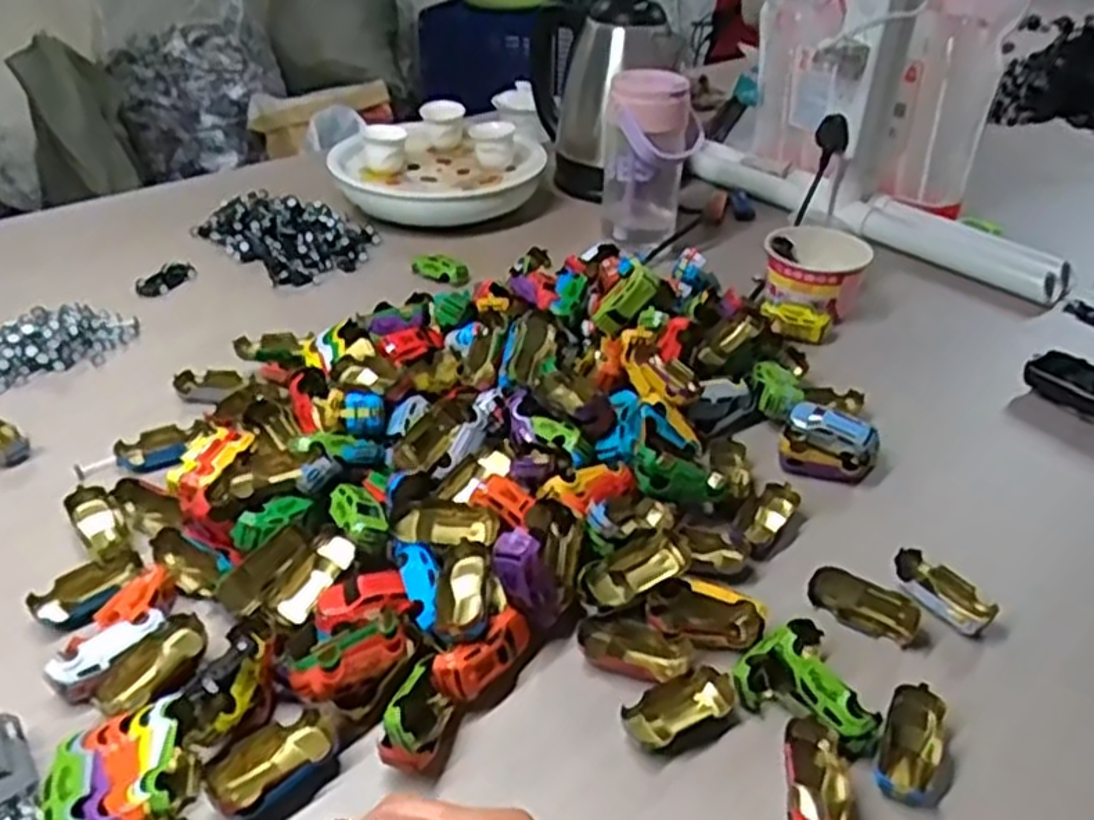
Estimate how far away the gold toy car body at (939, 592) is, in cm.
54.9
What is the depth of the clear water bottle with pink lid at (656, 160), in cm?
91.2
